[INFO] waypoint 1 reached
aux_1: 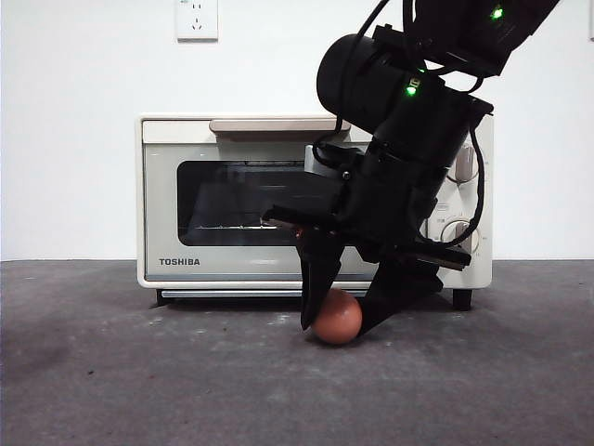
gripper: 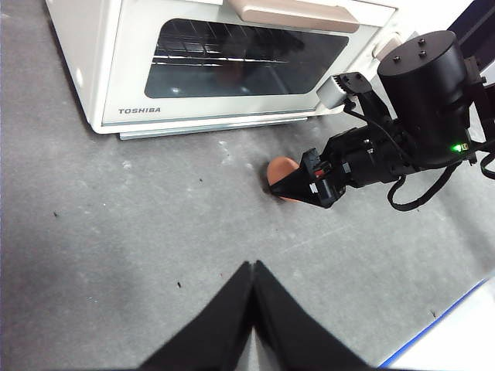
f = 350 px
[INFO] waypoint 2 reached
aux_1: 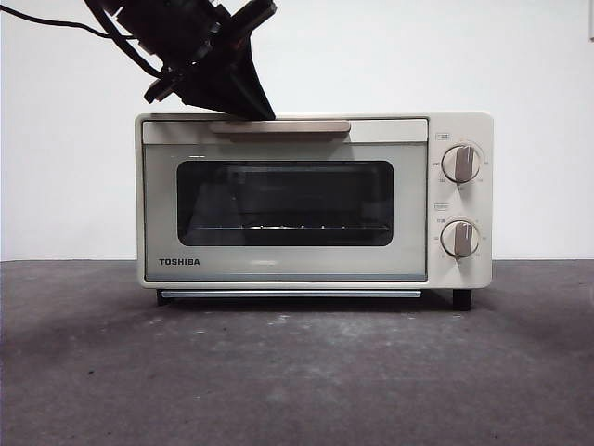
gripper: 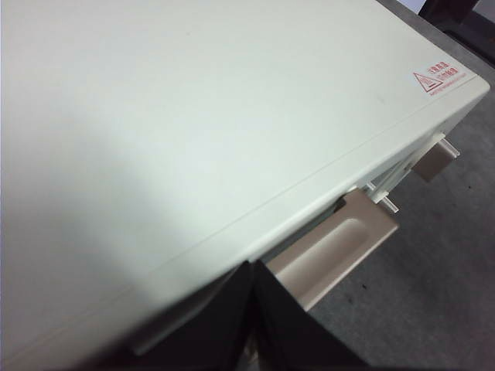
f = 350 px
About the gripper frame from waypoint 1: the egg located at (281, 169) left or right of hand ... Right
